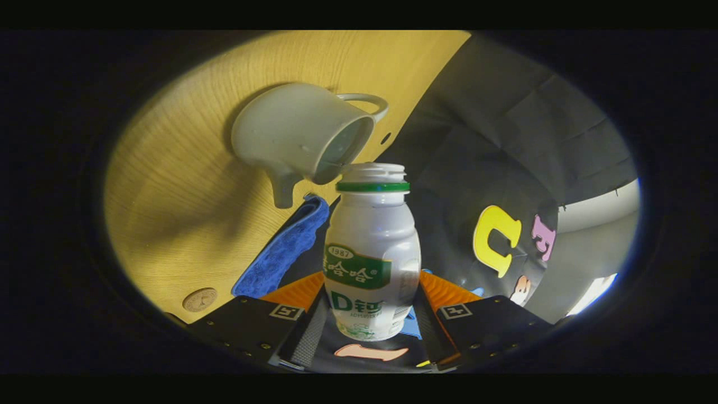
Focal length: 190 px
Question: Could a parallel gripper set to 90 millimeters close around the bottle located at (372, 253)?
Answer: Yes.

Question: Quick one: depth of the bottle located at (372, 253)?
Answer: 0.086 meters.

